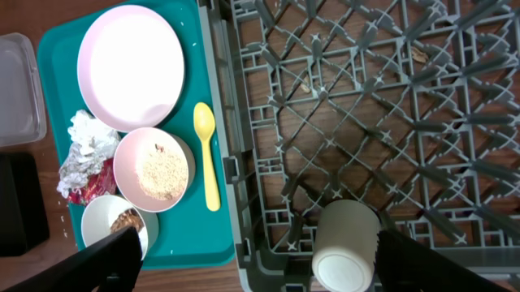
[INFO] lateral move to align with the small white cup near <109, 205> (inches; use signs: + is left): 9
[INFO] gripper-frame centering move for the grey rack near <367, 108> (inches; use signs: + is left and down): [-5, 1]
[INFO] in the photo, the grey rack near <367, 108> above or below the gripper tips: above
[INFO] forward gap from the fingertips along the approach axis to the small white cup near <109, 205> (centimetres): 26
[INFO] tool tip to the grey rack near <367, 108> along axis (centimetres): 25
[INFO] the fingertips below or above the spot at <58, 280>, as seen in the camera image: above
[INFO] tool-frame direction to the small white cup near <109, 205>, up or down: down
